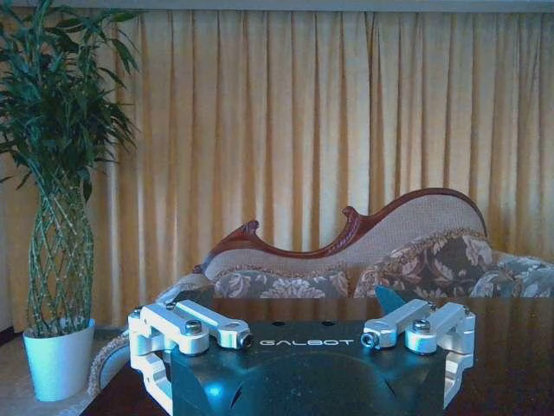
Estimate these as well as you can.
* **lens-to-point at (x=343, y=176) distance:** 2.49 m
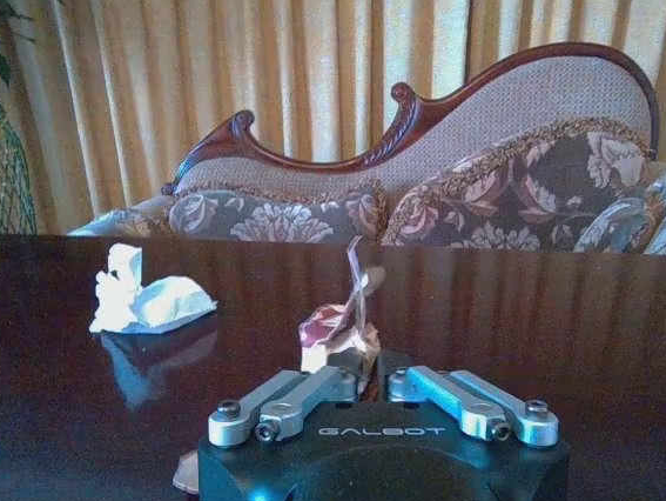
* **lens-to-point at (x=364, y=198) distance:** 1.44 m
